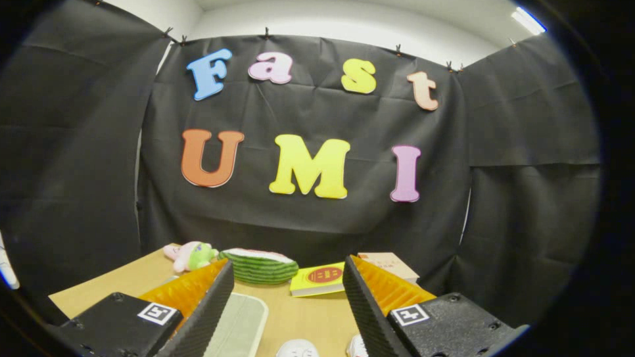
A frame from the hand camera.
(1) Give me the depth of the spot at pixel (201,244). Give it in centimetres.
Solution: 66.3
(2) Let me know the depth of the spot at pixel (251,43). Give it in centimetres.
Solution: 90.4
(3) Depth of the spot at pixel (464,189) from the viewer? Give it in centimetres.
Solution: 96.9
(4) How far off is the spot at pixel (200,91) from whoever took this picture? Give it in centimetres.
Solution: 87.6
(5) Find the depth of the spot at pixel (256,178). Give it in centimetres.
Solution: 90.2
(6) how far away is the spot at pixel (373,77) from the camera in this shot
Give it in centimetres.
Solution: 94.8
